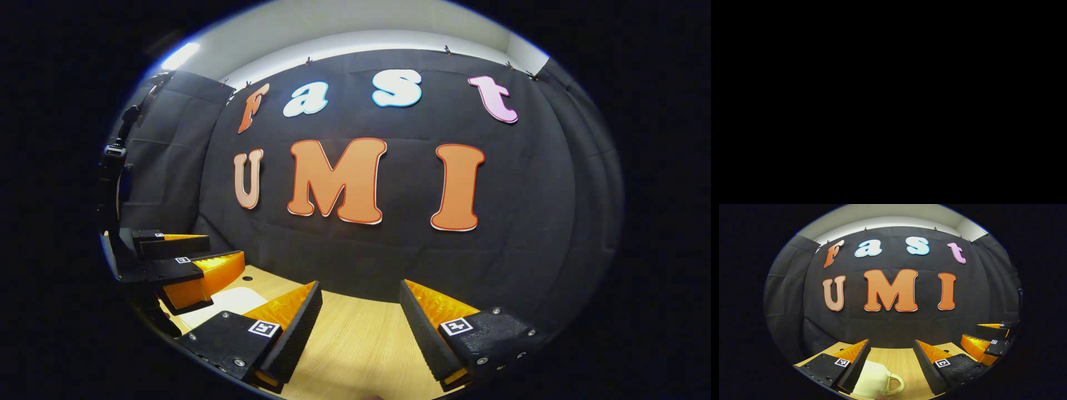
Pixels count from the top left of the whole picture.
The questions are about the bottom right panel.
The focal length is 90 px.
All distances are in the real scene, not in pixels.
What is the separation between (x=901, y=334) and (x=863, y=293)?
461mm

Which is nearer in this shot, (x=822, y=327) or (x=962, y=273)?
(x=962, y=273)

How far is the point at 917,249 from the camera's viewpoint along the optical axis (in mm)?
553

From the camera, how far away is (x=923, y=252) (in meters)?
0.550

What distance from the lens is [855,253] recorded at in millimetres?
598

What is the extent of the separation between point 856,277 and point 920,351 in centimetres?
66.5

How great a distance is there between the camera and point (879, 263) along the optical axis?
58.4cm

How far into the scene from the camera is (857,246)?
586mm

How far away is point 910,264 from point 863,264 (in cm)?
36.8

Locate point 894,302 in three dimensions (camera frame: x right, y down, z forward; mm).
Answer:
(14, 0, 602)

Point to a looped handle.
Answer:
(895, 383)

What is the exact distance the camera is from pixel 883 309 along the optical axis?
61.6 cm

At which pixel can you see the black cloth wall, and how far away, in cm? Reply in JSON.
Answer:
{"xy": [893, 326], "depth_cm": 63.0}

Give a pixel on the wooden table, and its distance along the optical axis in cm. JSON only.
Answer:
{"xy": [898, 362], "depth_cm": 46.1}

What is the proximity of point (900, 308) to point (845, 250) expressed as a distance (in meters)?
0.810

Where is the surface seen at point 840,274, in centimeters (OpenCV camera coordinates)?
(-45.8, -28.2, 61.0)

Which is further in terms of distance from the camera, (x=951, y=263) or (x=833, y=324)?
(x=833, y=324)

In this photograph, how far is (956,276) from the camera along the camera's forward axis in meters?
0.534

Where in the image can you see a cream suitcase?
[871, 380]

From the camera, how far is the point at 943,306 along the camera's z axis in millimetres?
577
